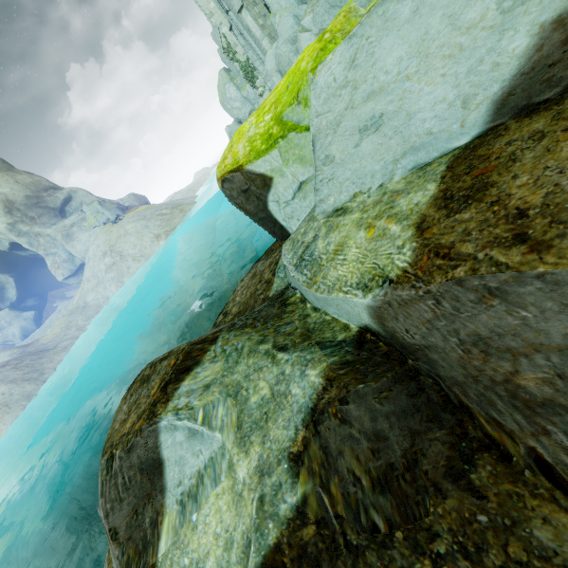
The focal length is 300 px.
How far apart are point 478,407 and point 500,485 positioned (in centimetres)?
27

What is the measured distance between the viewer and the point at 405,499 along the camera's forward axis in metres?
1.21

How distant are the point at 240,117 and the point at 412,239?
149ft

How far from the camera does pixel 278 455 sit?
5.03 ft

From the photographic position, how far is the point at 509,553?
3.34 feet

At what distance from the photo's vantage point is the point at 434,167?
5.96 feet

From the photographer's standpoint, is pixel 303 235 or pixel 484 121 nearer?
pixel 484 121

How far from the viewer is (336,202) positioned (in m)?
2.46

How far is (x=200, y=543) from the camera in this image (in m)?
1.64

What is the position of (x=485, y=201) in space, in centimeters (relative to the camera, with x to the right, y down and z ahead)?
(87, -36, 134)

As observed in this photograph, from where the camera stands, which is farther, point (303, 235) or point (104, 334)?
point (104, 334)

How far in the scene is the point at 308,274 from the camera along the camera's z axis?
2.39 m

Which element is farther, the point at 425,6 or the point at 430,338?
the point at 425,6

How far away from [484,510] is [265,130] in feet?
14.3

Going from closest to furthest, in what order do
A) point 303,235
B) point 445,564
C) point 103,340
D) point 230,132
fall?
point 445,564
point 303,235
point 103,340
point 230,132

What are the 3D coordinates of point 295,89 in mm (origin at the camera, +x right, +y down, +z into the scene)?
(138, -2429, 3812)

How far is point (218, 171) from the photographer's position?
4720 mm

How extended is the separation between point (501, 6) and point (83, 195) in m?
65.8

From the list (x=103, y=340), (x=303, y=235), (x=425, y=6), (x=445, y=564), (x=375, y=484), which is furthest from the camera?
(x=103, y=340)

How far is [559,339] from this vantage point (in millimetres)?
1011

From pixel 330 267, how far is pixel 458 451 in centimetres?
125

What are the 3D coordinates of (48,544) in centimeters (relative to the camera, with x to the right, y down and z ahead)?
(-1382, 1532, 1740)

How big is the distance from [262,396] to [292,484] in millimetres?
541
